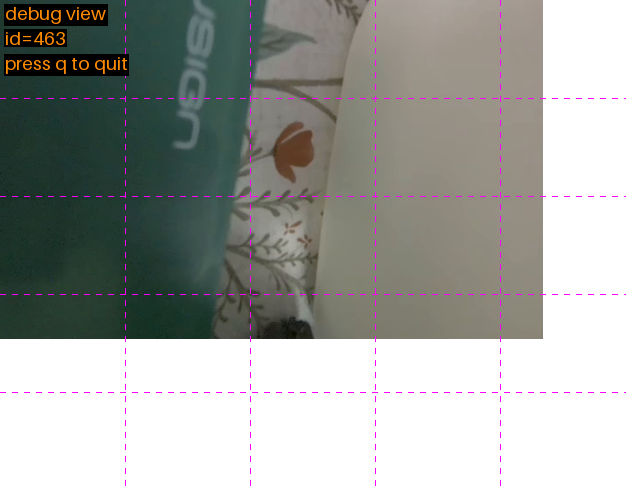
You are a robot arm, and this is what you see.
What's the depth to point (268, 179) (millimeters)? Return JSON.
{"estimate_mm": 83}
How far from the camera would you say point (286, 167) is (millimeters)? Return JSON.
{"estimate_mm": 85}
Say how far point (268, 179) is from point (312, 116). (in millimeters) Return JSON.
{"estimate_mm": 22}
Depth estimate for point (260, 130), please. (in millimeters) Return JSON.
{"estimate_mm": 79}
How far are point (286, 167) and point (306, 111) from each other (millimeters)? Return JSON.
{"estimate_mm": 16}
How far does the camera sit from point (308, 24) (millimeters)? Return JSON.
{"estimate_mm": 78}
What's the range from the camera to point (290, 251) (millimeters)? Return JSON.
{"estimate_mm": 91}
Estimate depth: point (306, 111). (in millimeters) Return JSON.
{"estimate_mm": 84}
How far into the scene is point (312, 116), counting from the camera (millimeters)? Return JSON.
{"estimate_mm": 85}
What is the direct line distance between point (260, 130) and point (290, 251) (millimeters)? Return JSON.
{"estimate_mm": 37}
